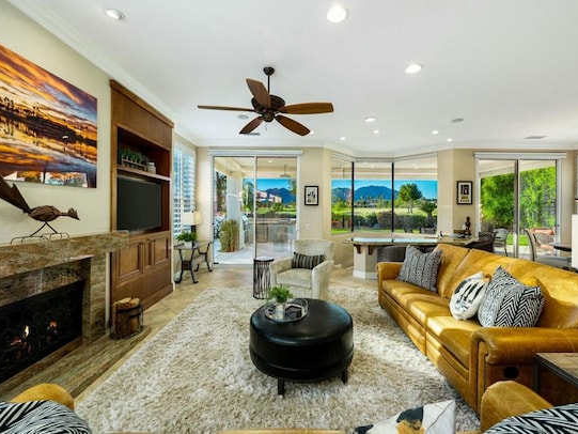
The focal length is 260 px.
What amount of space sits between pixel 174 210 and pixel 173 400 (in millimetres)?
3825

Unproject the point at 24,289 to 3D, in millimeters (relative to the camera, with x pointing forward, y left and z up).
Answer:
(2233, 2117, -579)

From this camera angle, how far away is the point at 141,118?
12.2 feet

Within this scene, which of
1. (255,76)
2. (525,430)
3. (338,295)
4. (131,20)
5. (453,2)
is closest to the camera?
(525,430)

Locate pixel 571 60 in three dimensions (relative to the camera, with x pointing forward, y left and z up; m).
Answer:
(2.63, -2.97, 1.64)

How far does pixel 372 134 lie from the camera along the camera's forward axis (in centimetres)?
549

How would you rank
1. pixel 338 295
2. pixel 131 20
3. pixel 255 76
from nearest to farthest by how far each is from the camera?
pixel 131 20, pixel 255 76, pixel 338 295

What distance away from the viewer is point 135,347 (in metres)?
2.76

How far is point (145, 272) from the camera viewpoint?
151 inches

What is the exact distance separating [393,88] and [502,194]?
4.86 m

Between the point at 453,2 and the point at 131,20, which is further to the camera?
the point at 131,20

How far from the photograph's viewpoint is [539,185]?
6.11 meters

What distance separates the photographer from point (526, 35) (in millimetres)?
2286

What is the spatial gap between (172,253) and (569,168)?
29.3 feet

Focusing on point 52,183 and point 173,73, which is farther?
point 173,73

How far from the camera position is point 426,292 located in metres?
2.97

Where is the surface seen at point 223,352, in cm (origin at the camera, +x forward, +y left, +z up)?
(262, 63, -132)

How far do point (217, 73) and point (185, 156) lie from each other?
299cm

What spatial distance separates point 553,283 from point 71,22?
4475mm

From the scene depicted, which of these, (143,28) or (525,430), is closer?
(525,430)

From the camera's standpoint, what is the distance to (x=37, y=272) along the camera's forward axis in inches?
92.4

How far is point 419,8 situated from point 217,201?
530 cm

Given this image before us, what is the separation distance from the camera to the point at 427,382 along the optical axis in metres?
2.08
